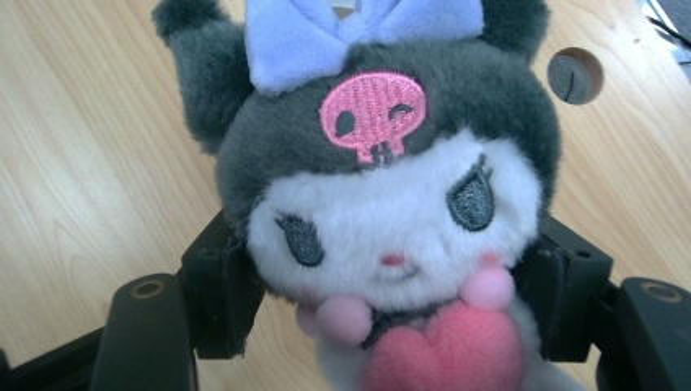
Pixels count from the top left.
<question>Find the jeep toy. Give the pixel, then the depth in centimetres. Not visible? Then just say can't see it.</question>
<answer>can't see it</answer>
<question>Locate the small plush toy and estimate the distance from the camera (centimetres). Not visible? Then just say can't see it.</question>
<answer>(383, 220), 7 cm</answer>
